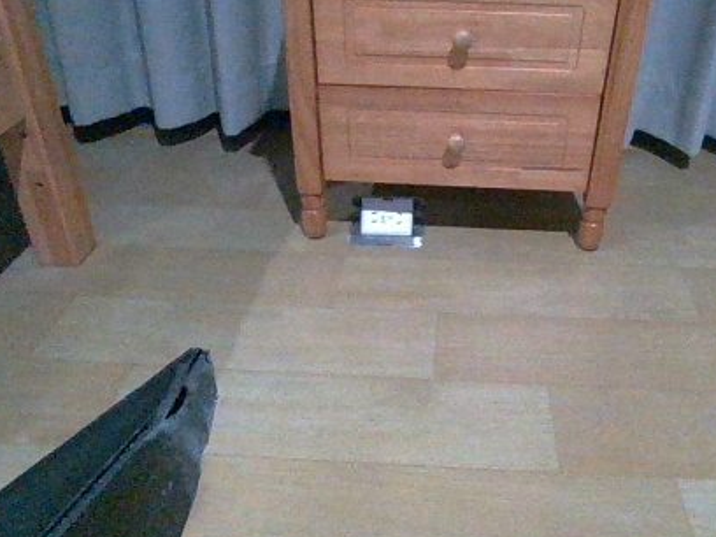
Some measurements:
Operator: what is distance of the round wooden knob at column 462, row 41 to the camera
Measure in cm. Return JSON.
Robot: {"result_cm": 84.5}
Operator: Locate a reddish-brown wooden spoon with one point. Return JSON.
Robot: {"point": null}
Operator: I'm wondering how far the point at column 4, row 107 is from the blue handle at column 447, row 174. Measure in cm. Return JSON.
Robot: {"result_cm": null}
Operator: The point at column 601, row 465 or the point at column 550, row 97, which one's closer? Return JSON.
Robot: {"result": "point at column 601, row 465"}
Operator: Can you see whether the point at column 364, row 525 or the point at column 699, row 385 is farther from the camera? Return JSON.
Robot: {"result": "point at column 699, row 385"}
